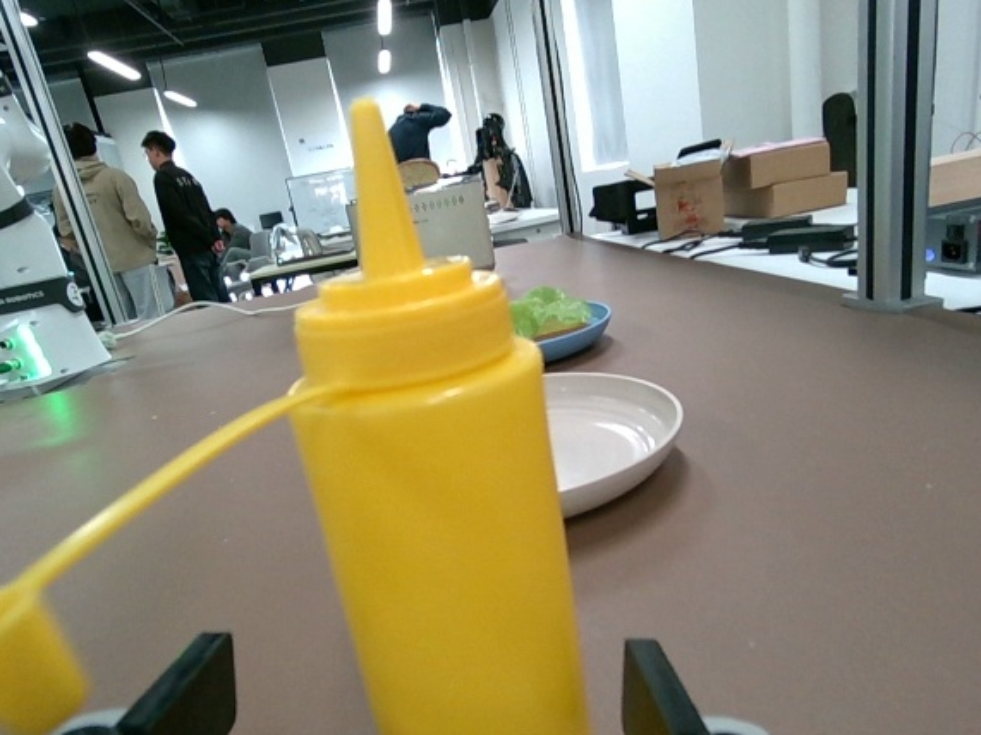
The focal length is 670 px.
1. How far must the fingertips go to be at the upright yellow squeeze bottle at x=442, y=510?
The distance separating the upright yellow squeeze bottle at x=442, y=510 from the fingertips is 7.0 centimetres.
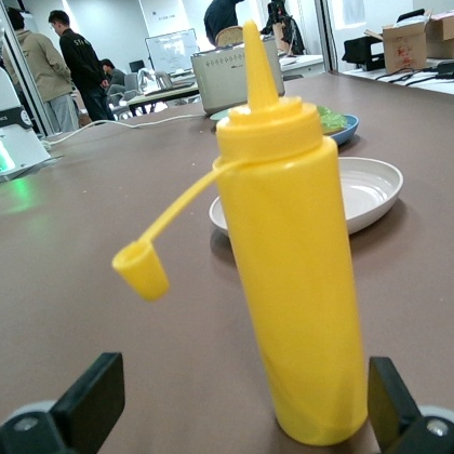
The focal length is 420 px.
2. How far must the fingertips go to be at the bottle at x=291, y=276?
The distance separating the bottle at x=291, y=276 from the fingertips is 4.1 centimetres.
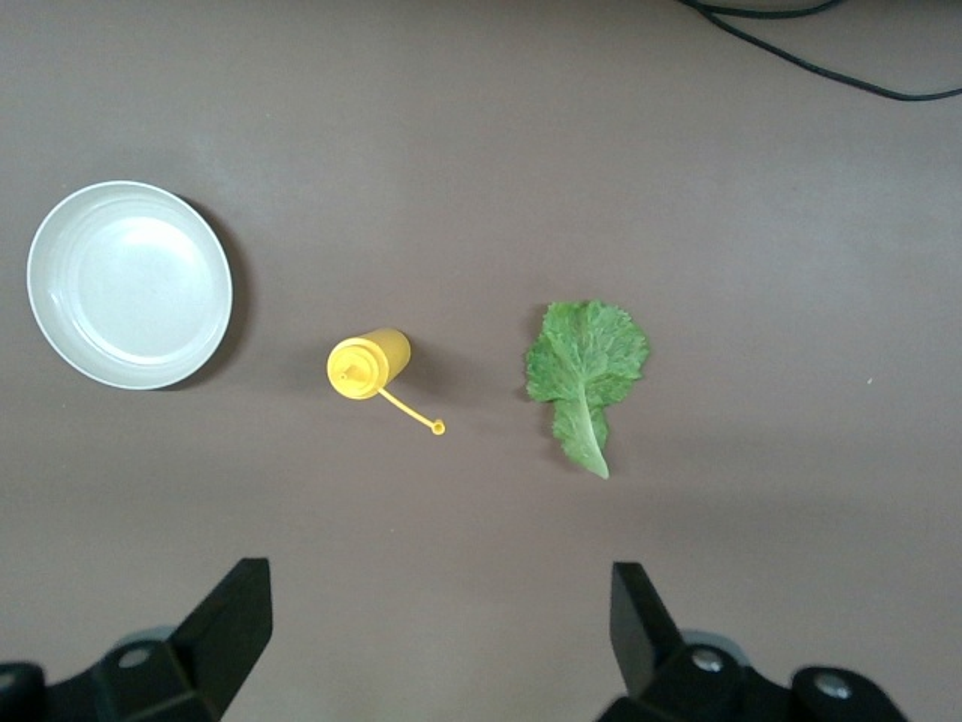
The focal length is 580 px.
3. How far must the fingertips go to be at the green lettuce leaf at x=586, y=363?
The distance separating the green lettuce leaf at x=586, y=363 from the fingertips is 42.0 centimetres.
